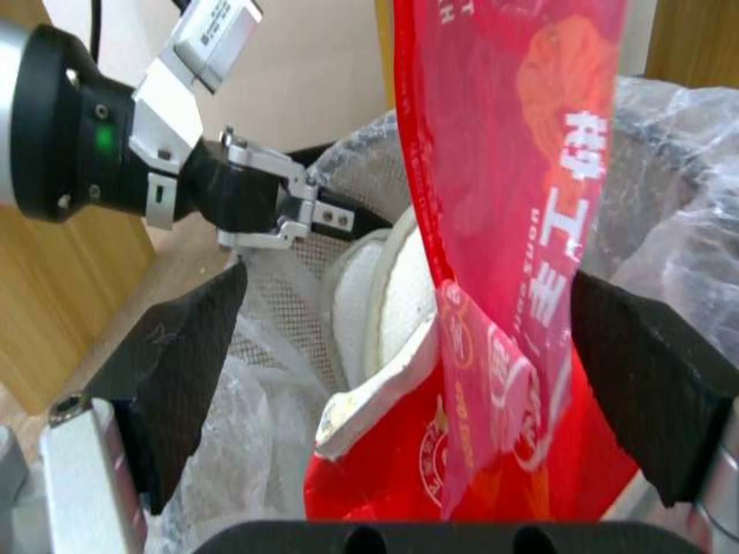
### Is the point at (271,206) nearer to the point the photo was taken from than the point at (173,345)?
no

### Who is nearer to the camera, the point at (180,416) or the point at (275,222)?
the point at (180,416)

### Compute the depth difference, the point at (208,116) minus the point at (252,195). Use mm. A rough figure will do.
789 millimeters

### I'm wondering how far the point at (208,116) is from the point at (271,206). Use mm. A rough figure will do.
915 millimeters

### If I'm looking through this camera, how far away is the point at (276,235) in mm? A rough figure will do.
222 millimeters

